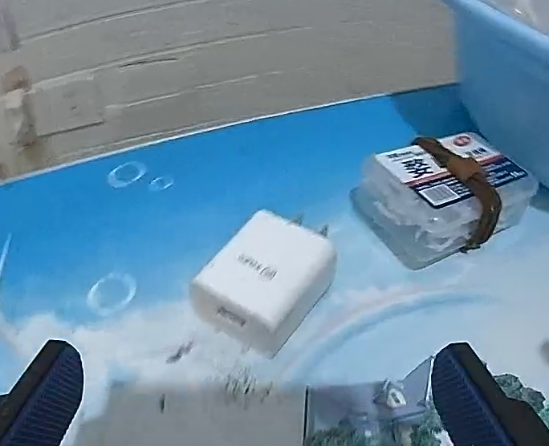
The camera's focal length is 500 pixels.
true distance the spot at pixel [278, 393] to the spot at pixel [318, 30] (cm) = 72.7
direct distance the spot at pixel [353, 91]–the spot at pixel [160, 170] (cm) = 70.6
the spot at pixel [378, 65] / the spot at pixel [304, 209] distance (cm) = 71.7
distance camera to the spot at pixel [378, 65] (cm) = 87.1
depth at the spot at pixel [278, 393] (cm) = 17.1
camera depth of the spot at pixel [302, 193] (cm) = 24.7
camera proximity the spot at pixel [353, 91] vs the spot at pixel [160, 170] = spot at pixel [160, 170]
